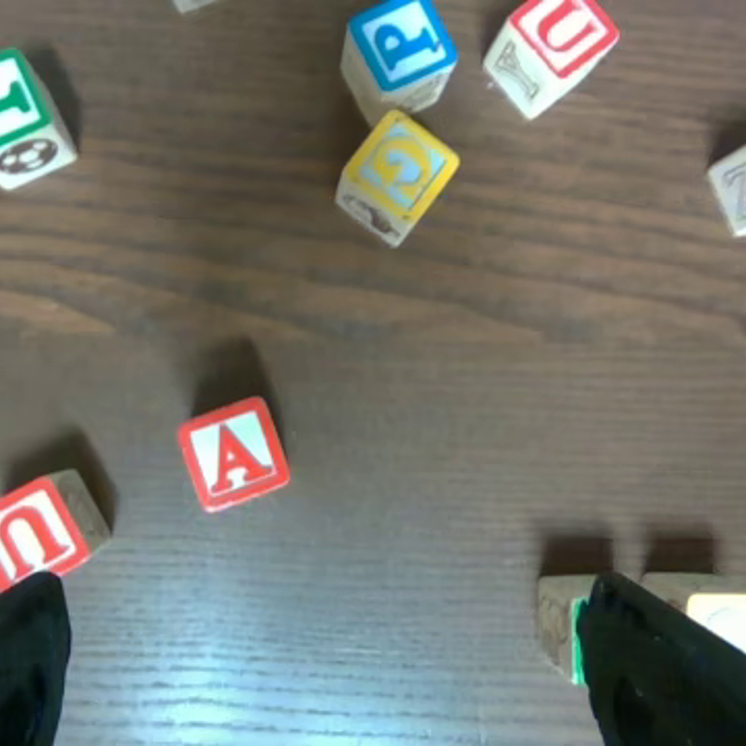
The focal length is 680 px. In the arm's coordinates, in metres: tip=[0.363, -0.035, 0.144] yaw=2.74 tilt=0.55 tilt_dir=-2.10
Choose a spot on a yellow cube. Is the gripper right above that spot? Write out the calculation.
Yellow cube: pixel (400, 170)
Where the gripper would land: (282, 503)
Error right in the picture ≈ 0.037 m
Error up in the picture ≈ 0.113 m
Picture right, in the arm's axes = (cos(yaw), sin(yaw)) = (cos(2.74), sin(2.74)) = (-0.920, 0.391)
Picture up, in the arm's axes = (-sin(yaw), cos(yaw)) = (-0.391, -0.920)
Move = error right · picture right + error up · picture up = 0.037 · (-0.920, 0.391) + 0.113 · (-0.391, -0.920) = (-0.078, -0.089) m
New position = tip + move = (0.363, -0.035) + (-0.078, -0.089) = (0.285, -0.124) m
Distance to move = √((-0.078)² + (-0.089)²) = 0.118 m
Lined up (within 0.02 m)? 0.118 ≥ 0.02, so no
